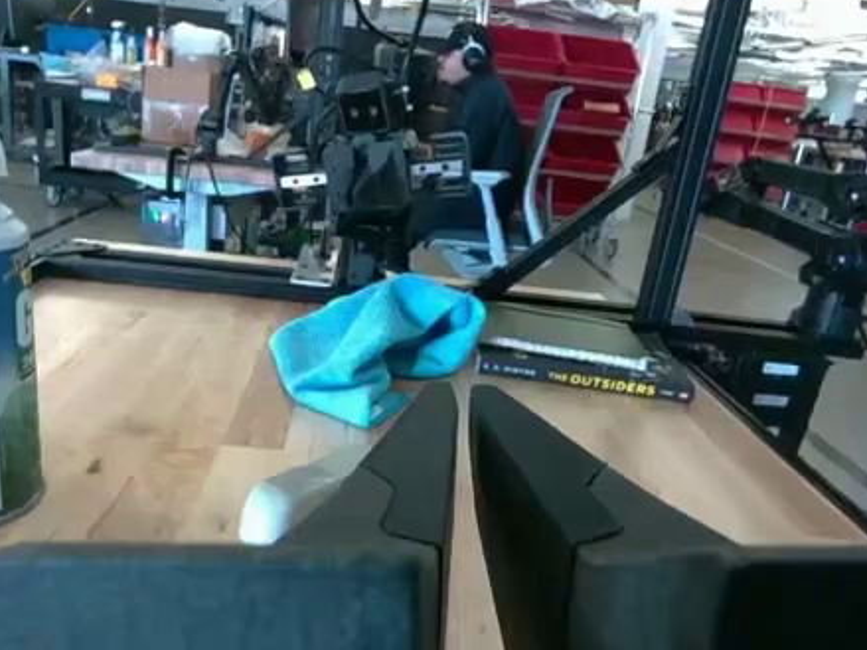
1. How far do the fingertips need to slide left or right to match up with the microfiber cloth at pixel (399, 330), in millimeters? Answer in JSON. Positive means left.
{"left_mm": 18}
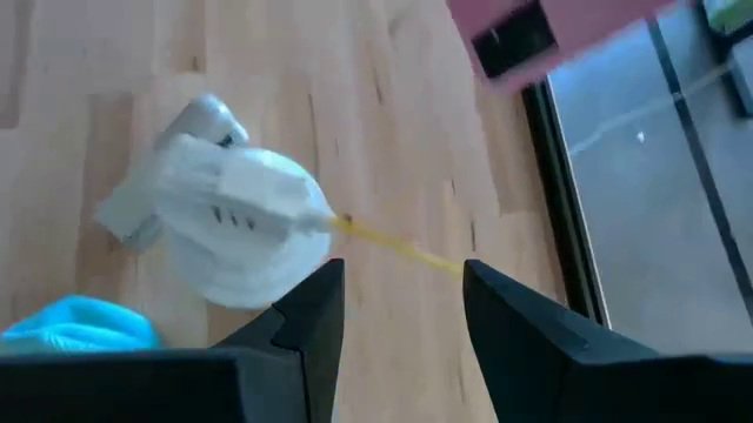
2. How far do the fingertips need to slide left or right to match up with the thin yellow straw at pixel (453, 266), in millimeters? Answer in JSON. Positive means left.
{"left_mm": -59}
